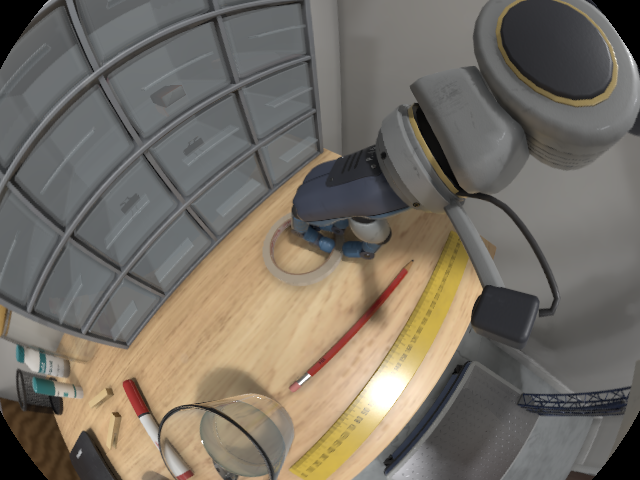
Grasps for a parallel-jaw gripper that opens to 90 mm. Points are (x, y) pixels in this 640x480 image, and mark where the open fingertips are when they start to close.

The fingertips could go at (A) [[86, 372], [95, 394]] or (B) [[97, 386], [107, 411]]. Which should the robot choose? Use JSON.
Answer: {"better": "B", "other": "misses"}

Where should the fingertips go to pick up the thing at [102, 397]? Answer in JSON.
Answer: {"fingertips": [[99, 389], [106, 409]]}

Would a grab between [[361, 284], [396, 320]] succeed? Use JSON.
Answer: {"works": true}

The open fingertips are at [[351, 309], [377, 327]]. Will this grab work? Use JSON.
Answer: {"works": true}

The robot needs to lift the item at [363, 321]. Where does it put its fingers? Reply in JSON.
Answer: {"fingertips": [[347, 314], [371, 335]]}

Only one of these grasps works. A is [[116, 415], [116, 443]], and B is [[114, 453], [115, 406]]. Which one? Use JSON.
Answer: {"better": "B", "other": "too_narrow"}

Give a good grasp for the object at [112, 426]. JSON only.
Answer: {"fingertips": [[106, 416], [126, 443]]}

